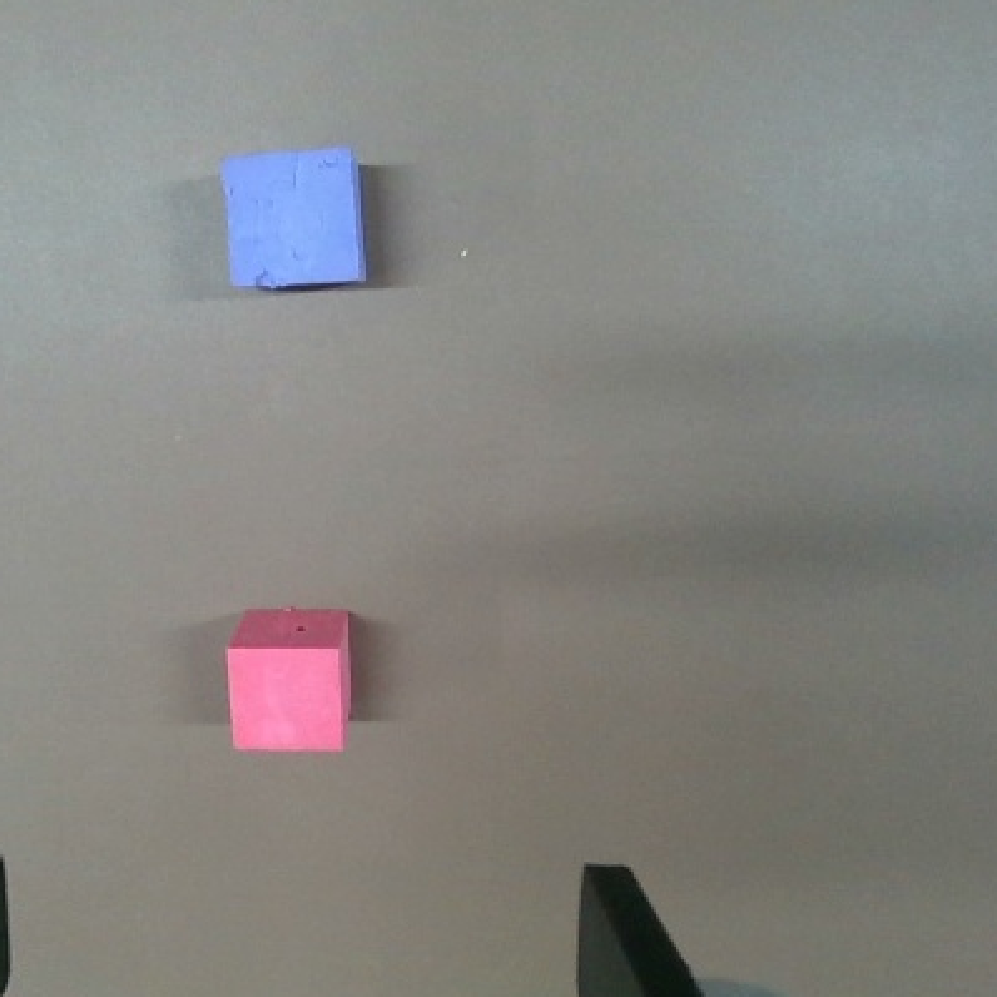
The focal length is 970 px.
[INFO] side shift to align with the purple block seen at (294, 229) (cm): left: 2
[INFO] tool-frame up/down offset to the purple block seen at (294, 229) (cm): up: 19
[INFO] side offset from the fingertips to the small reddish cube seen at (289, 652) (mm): left: 25
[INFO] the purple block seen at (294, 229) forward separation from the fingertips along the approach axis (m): 0.30
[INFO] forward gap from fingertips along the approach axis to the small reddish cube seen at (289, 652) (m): 0.34
